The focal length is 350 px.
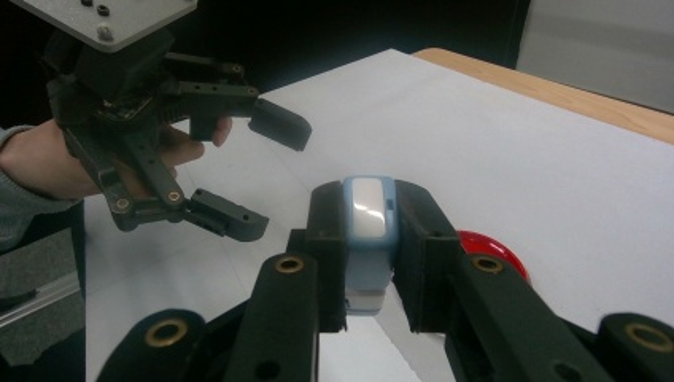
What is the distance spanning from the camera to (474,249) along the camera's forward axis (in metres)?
0.24

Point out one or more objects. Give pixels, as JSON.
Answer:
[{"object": "red dish", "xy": [495, 252]}]

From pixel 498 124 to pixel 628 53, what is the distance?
137.1 cm

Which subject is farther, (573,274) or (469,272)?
(573,274)

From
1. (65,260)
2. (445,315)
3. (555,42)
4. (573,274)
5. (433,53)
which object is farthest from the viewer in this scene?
(555,42)

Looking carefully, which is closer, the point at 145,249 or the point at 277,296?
the point at 277,296

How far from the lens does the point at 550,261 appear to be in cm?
24.1

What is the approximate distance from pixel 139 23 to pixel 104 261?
0.746 feet

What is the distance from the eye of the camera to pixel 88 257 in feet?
0.98

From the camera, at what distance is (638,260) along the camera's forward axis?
23.3cm

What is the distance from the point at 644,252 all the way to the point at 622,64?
1501 mm

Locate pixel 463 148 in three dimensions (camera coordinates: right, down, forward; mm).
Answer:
(131, -43, 355)

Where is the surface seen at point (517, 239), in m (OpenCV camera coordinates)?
(0.137, 0.037, 0.259)

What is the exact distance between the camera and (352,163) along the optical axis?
35.9 cm

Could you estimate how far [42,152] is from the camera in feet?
0.66

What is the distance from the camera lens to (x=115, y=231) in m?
0.32

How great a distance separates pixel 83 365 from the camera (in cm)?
30.4

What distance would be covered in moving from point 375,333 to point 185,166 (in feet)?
0.95
